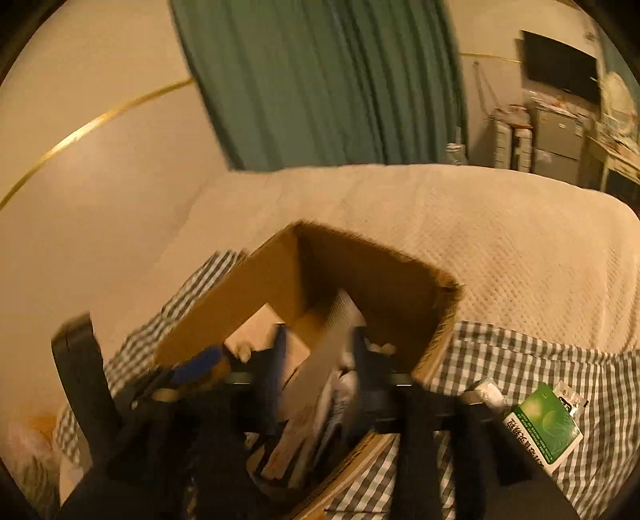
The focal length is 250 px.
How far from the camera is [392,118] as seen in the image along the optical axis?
184.8 cm

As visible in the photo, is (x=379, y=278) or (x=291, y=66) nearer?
(x=379, y=278)

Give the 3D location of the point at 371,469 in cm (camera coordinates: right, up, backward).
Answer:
(5.8, -22.3, -20.1)

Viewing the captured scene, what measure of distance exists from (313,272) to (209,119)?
2.764ft

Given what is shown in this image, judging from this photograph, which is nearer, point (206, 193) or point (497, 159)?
point (206, 193)

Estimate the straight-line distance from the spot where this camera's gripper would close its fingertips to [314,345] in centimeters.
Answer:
22.1

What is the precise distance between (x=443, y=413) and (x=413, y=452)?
0.024 m

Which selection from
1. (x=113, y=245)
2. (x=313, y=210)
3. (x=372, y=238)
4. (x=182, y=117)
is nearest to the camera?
(x=372, y=238)

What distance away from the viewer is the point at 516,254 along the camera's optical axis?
28.2 centimetres

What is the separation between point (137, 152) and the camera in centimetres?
58.6

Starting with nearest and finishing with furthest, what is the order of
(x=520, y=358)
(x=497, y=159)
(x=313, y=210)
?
(x=520, y=358), (x=313, y=210), (x=497, y=159)

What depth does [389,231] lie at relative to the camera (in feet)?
1.309

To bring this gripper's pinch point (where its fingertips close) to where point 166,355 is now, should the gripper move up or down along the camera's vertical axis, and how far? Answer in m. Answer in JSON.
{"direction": "down", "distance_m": 0.063}

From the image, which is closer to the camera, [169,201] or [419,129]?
[169,201]

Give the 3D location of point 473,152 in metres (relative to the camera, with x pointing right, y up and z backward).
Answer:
(1.292, 0.967, -1.598)

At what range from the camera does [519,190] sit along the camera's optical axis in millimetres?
334

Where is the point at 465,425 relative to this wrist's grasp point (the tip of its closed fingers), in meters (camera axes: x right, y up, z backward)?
(0.047, -0.015, 0.071)

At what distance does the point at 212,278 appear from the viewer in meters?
0.448

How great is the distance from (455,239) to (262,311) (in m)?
0.298

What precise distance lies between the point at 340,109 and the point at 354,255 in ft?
5.864

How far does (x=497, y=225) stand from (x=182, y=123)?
987 millimetres

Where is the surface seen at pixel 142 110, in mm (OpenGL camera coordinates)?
(-605, 540, -547)

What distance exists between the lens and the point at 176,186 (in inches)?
29.29

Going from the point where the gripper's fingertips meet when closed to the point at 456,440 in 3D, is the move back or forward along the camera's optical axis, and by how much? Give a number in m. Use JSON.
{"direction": "back", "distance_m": 0.070}

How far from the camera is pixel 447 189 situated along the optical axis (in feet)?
1.348

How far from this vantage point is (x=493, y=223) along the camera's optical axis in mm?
318

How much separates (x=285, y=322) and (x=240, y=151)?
89.0 centimetres
